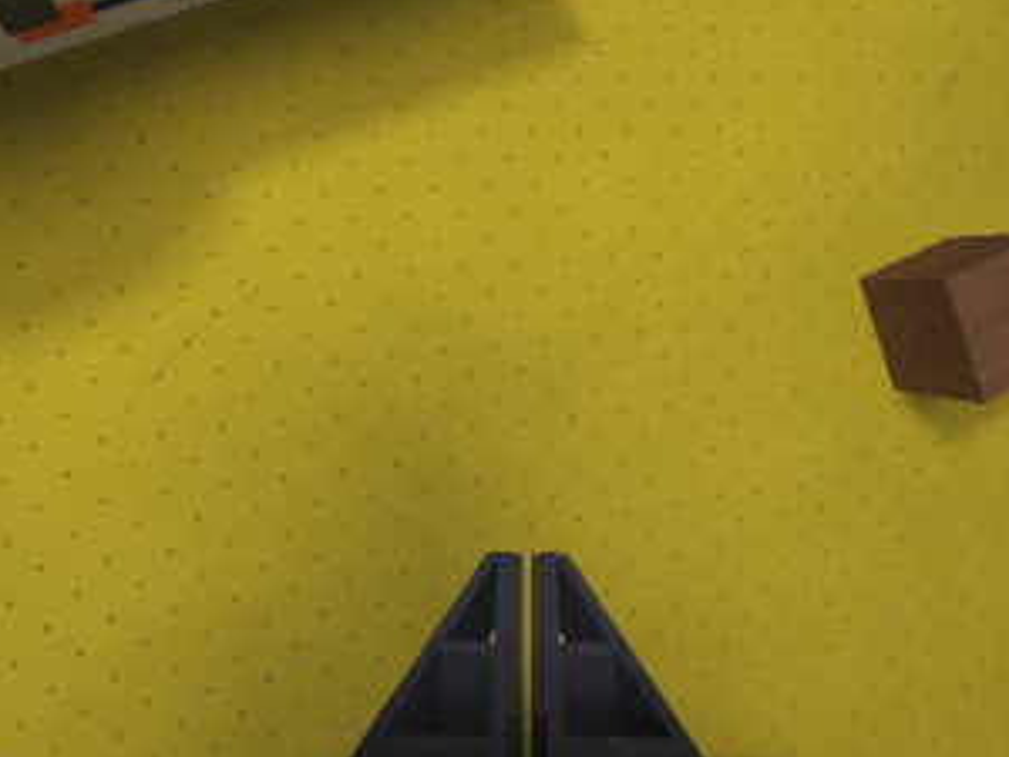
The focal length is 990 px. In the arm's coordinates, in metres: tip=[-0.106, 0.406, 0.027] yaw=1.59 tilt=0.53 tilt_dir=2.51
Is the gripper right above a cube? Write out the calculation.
Cube: pixel (973, 317)
Going straight down, the gripper lands at: (366, 439)
Offset right in the picture ≈ 0.133 m
Offset up in the picture ≈ 0.025 m
Picture right, in the arm's axes = (cos(yaw), sin(yaw)) = (cos(1.59), sin(1.59)) = (-0.019, 1.000)
Picture up, in the arm's axes = (-sin(yaw), cos(yaw)) = (-1.000, -0.019)
Move = offset right * picture right + offset up * picture up = 0.133 * (-0.019, 1.000) + 0.025 * (-1.000, -0.019) = (-0.028, 0.133) m
New position = tip + move = (-0.106, 0.406) + (-0.028, 0.133) = (-0.134, 0.539) m
Length of the move = sqrt((-0.028)^2 + 0.133^2) = 0.136 m
Lined up (within 0.02 m)? 0.136 >= 0.02, so no
